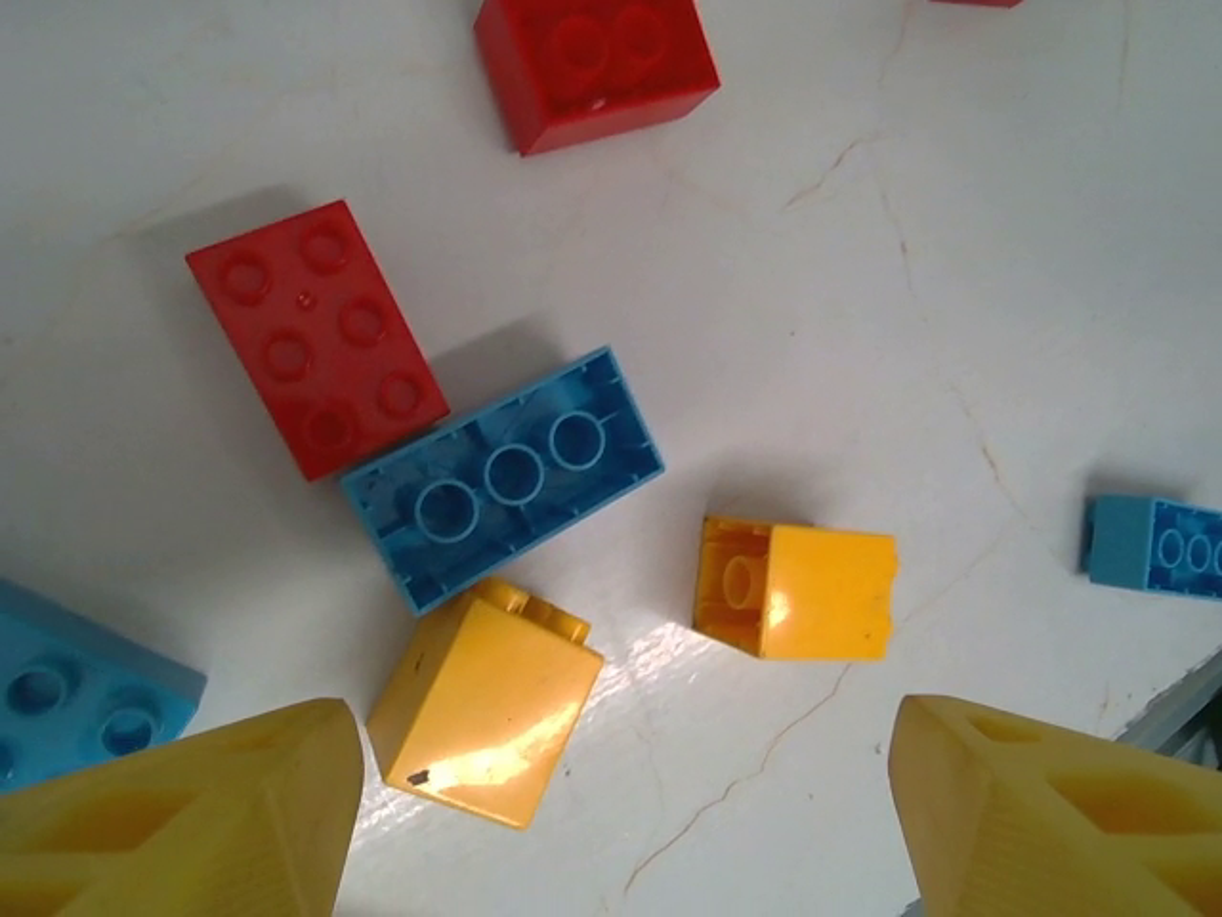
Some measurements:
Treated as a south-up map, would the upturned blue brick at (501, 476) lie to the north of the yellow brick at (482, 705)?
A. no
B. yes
A
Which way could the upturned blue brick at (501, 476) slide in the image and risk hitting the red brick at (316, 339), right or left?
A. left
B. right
A
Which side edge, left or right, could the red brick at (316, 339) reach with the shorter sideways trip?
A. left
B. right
A
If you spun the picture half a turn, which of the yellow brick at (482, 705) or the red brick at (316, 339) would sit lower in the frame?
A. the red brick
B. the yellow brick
A
